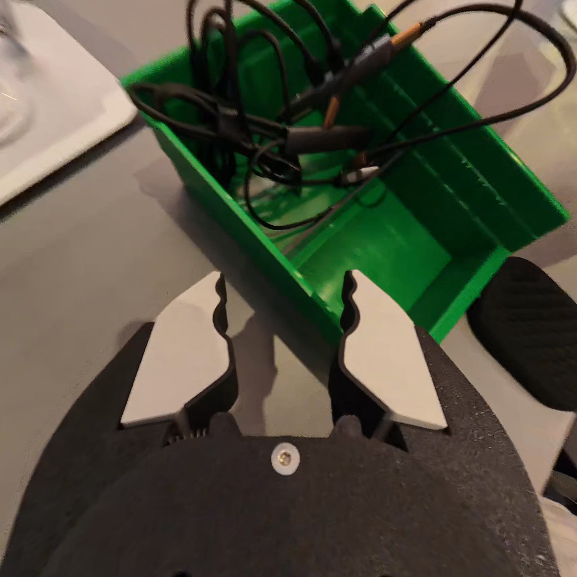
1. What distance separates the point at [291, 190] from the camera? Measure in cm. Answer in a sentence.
The estimated depth of the point at [291, 190] from the camera is 26.9 cm.
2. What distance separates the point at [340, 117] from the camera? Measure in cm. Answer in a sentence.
The estimated depth of the point at [340, 117] from the camera is 28.3 cm.
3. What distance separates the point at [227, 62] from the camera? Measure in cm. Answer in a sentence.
The estimated depth of the point at [227, 62] from the camera is 16.7 cm.
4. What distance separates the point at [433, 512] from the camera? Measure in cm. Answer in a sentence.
The estimated depth of the point at [433, 512] from the camera is 4.3 cm.
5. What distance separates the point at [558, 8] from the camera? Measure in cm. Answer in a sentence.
The estimated depth of the point at [558, 8] from the camera is 48.9 cm.
